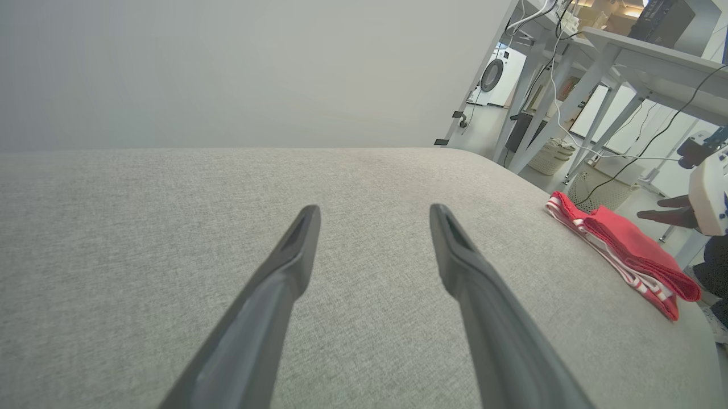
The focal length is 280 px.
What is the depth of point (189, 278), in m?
0.154
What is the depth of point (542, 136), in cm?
106.4
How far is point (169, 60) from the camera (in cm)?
40.9
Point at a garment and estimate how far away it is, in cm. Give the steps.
Pixel: (626, 250)
Opposite edges: (610, 264), (640, 230)
Size in pixels = sqrt((640 - 610)^2 + (264 - 230)^2) = 45 px
Real size ≈ 5.9 cm
Depth = focal length * real size / size in pixels = 280 * 5.9 / 45 = 36.7 cm
